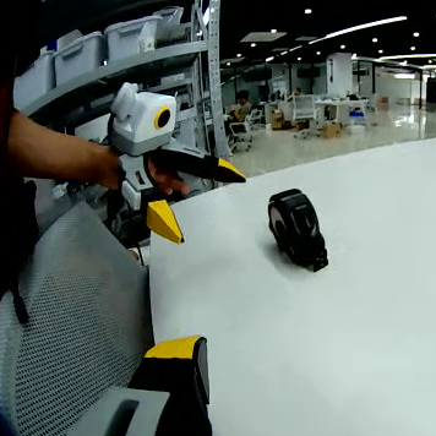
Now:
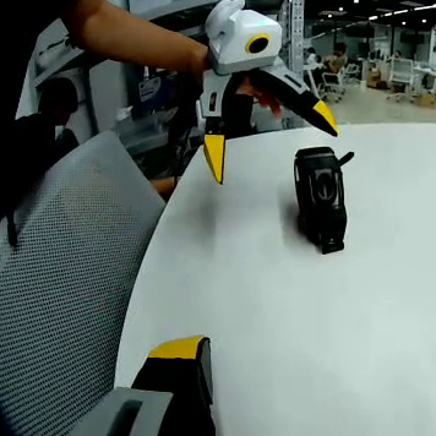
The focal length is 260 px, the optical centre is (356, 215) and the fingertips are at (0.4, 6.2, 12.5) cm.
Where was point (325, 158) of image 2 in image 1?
[299, 197]
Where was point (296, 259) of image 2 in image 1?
[294, 281]
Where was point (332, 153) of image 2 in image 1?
[300, 193]
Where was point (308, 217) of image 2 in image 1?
[295, 246]
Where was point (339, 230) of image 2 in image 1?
[322, 251]
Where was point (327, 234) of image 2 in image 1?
[315, 255]
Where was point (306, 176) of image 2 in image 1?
[288, 214]
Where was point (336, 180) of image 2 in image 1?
[311, 212]
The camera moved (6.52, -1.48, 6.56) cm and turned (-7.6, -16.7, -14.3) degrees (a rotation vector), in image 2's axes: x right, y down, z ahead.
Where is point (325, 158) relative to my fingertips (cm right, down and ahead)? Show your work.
Same point in image 1: (299, 197)
Lens distortion: small
Without the rotation = (299, 197) rotated by (7.6, 16.7, 14.3) degrees = (385, 158)
Shift in x = 385 - 325 = 60 px
Pixels from centre = 385 - 356 = 29 px
Depth = (focal length · move right - pixels from centre · move ahead) / shift = (260 · 6.52 - 29 · 6.56) / 60 = (1695.2 - 190.24) / 60 = 1504.96 / 60 = 25.1 cm
Right of the camera ≈ -3.1 cm
Down from the camera ≈ -5.7 cm
From the fingertips = (right, down, depth) - fingertips = (-3.1, -5.7, 25.1) - (0.4, 6.2, 12.5) = (-3.5, -11.9, 12.6) cm
Between the fingers? no
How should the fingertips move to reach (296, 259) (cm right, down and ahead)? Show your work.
Same point in image 1: (294, 281)
Lens distortion: small
Without the rotation = (294, 281) rotated by (7.6, 16.7, 14.3) degrees = (361, 237)
Shift in x = 361 - 296 = 65 px
Pixels from centre = 361 - 356 = 5 px
Depth = (focal length · move right - pixels from centre · move ahead) / shift = (260 · 6.52 - 5 · 6.56) / 65 = (1695.2 - 32.8) / 65 = 1662.4 / 65 = 25.6 cm
Right of the camera ≈ -6.1 cm
Down from the camera ≈ 4.4 cm
From the fingertips = (right, down, depth) - fingertips = (-6.1, 4.4, 25.6) - (0.4, 6.2, 12.5) = (-6.5, -1.8, 13.1) cm
Between the fingers? no
